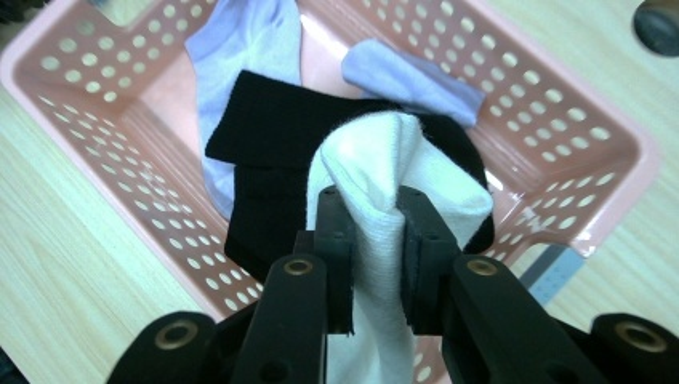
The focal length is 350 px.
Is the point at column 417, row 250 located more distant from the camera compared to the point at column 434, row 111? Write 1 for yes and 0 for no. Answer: 0
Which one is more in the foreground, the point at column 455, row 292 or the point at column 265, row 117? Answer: the point at column 455, row 292
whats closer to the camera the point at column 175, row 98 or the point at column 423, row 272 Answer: the point at column 423, row 272
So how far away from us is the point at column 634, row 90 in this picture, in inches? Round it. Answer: approximately 10 inches
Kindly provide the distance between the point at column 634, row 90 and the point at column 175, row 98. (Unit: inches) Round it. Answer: approximately 13 inches
